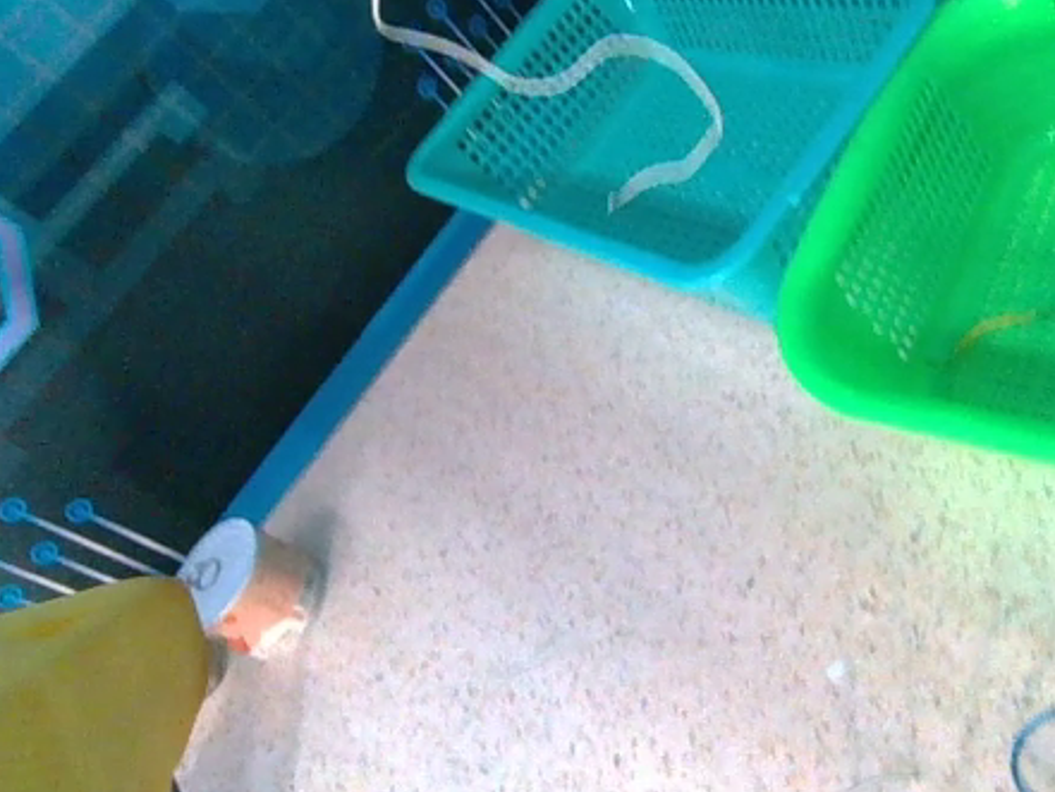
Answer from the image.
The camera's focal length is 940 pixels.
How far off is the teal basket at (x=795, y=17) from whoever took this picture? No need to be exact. Roughly 653 mm.
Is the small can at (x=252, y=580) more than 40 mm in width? Yep.
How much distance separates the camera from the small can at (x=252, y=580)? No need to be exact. Roughly 583 mm.
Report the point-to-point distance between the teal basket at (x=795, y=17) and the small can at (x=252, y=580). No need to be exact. Roughly 515 mm.
